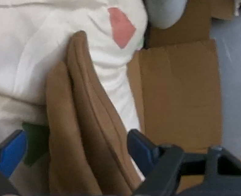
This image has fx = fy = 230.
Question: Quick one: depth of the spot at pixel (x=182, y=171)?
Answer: around 98 mm

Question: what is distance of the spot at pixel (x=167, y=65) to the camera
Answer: around 606 mm

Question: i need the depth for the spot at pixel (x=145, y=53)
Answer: around 622 mm

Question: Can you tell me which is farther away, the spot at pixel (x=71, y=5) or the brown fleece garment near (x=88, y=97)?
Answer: the spot at pixel (x=71, y=5)

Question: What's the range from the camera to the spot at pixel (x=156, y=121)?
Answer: around 634 mm

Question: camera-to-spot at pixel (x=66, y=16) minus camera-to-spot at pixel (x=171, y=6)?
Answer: around -157 mm

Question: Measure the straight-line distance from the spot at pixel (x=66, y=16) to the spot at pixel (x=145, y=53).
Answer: around 408 mm

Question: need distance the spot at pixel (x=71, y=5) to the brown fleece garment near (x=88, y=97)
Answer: around 118 mm

